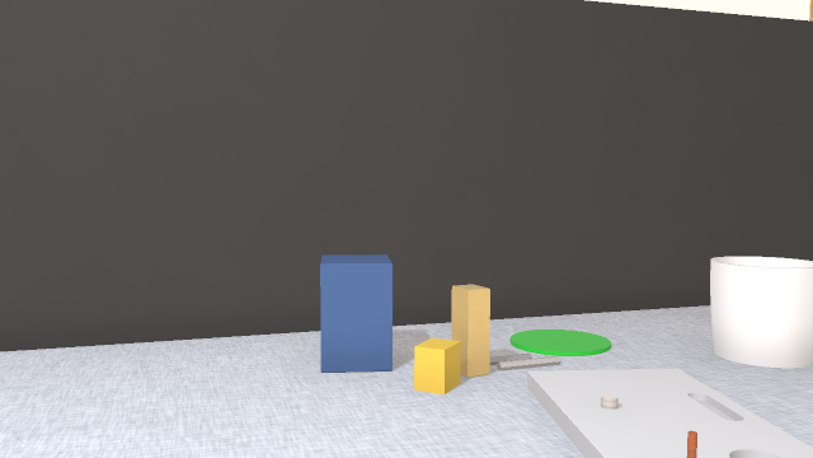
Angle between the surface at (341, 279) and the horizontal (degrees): 90 degrees
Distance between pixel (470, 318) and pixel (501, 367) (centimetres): 5.4 centimeters
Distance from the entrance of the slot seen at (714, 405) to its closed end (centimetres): 0.5 centimeters
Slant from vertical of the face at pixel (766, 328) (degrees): 5 degrees
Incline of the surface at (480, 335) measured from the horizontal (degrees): 90 degrees
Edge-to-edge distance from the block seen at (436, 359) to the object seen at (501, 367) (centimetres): 4.9 centimeters
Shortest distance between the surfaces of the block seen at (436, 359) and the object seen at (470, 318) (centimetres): 1.6 centimeters
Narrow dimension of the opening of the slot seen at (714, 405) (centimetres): 1.3 centimeters
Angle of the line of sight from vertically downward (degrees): 86 degrees
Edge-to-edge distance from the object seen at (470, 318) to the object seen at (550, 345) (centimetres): 7.7 centimeters
